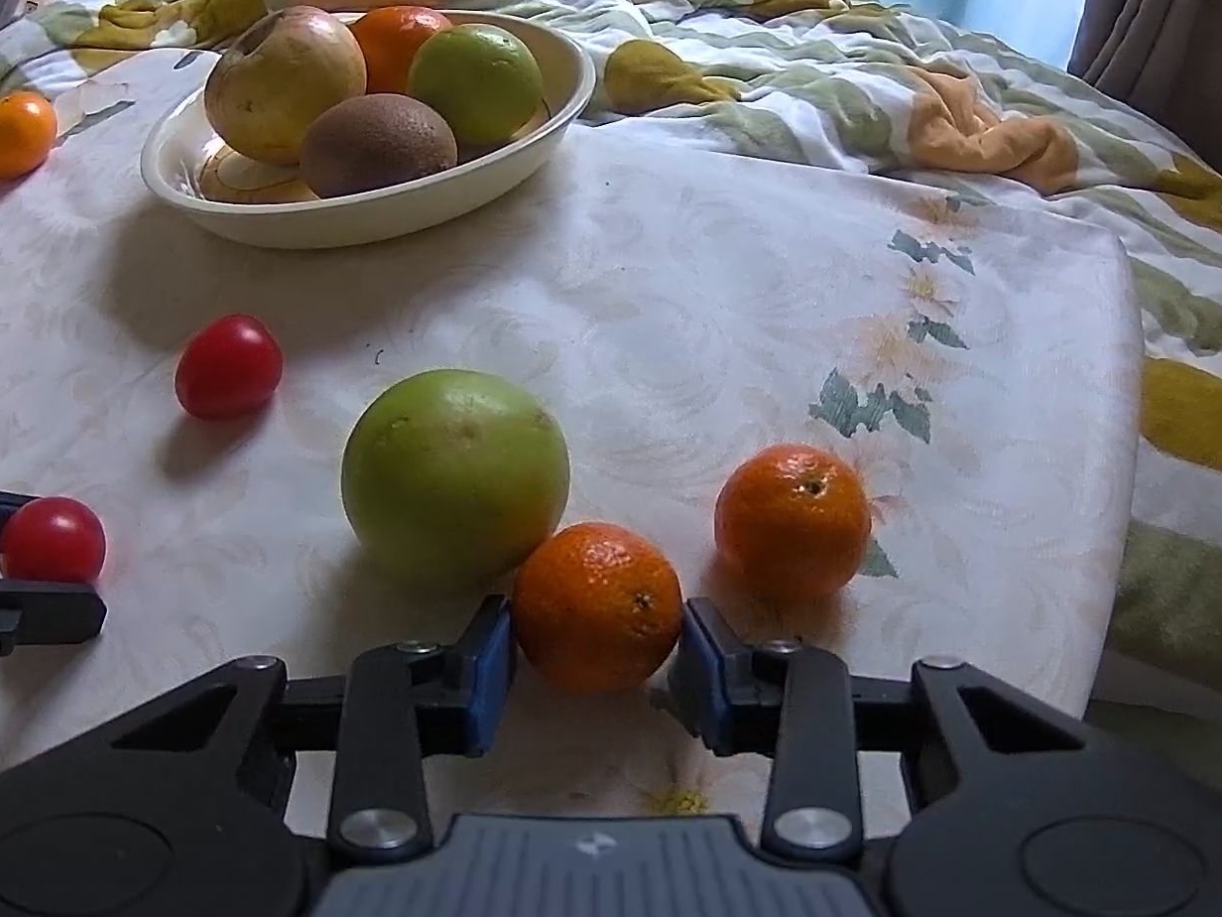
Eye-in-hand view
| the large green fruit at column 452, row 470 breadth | 1.9 inches |
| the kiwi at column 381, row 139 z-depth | 8.9 inches |
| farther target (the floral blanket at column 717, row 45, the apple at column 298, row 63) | the floral blanket |
